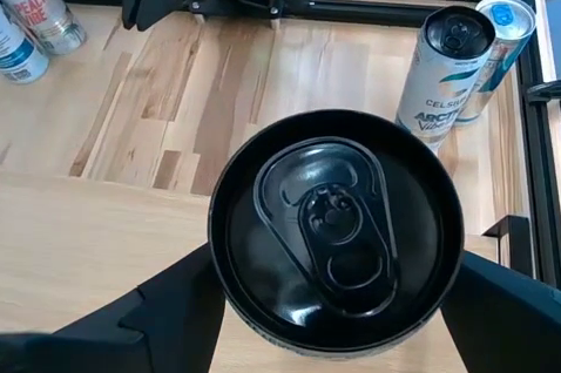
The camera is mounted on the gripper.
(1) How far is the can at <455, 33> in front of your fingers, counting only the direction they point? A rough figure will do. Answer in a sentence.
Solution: The fingertips would come level with the can at <455, 33> after a forward move of 22 cm.
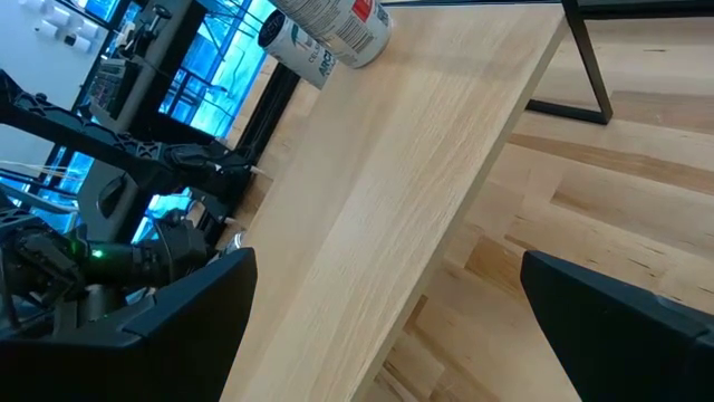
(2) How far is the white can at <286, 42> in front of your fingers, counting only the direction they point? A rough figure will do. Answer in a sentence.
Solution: The fingertips would come level with the white can at <286, 42> after a forward move of 40 cm.
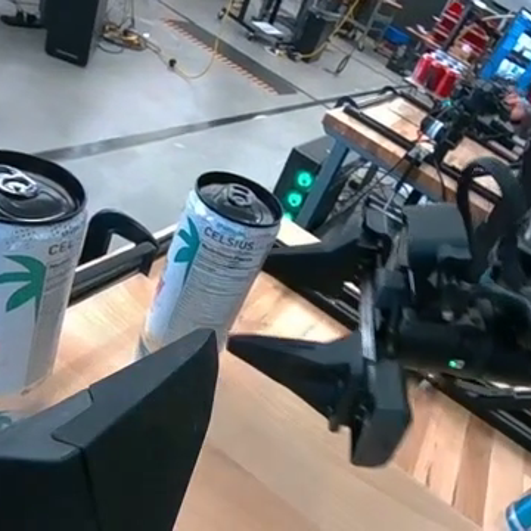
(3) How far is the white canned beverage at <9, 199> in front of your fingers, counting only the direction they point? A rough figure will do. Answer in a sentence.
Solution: The fingertips would come level with the white canned beverage at <9, 199> after a forward move of 10 cm.
